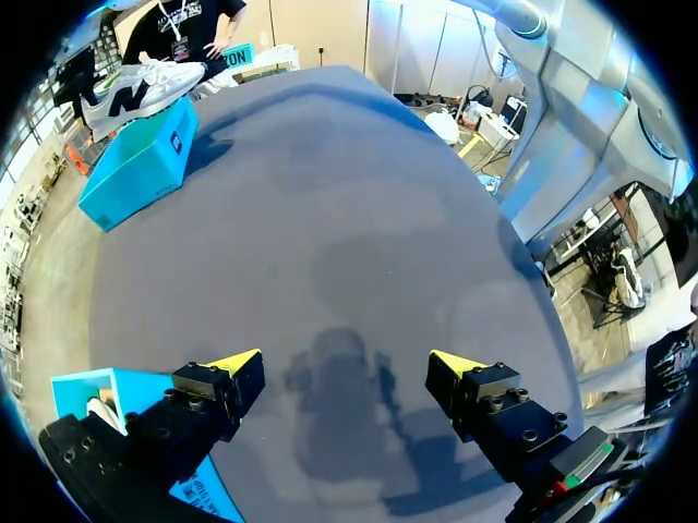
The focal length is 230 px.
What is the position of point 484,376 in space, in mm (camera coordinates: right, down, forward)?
(52, 42, 69)

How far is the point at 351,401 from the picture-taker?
0.25 metres

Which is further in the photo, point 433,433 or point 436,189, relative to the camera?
point 436,189

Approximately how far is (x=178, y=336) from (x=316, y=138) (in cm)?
48.4

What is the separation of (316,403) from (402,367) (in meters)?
0.12

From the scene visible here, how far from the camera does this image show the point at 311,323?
0.30m

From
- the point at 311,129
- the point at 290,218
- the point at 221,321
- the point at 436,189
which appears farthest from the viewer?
the point at 311,129

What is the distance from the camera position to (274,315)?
300 millimetres

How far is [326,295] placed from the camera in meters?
0.31

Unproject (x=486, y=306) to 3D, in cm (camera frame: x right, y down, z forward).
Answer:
(21.7, 6.2, 30.8)

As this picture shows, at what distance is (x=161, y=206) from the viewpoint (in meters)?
0.39

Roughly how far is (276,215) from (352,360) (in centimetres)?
26.0

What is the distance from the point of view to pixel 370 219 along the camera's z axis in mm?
370

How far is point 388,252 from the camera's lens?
34.4cm

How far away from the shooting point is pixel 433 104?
2.01 metres

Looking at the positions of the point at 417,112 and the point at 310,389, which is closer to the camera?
the point at 310,389

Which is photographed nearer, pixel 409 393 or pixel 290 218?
pixel 409 393

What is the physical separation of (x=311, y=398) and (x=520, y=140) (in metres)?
0.92

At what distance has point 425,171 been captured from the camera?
426 millimetres

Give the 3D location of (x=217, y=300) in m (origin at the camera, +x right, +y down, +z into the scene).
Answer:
(-0.195, 0.050, 0.305)

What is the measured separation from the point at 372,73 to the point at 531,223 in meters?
2.03

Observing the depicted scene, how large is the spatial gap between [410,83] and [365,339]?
8.600ft

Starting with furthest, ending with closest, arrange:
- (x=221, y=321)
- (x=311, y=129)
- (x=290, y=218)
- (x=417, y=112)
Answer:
1. (x=417, y=112)
2. (x=311, y=129)
3. (x=290, y=218)
4. (x=221, y=321)
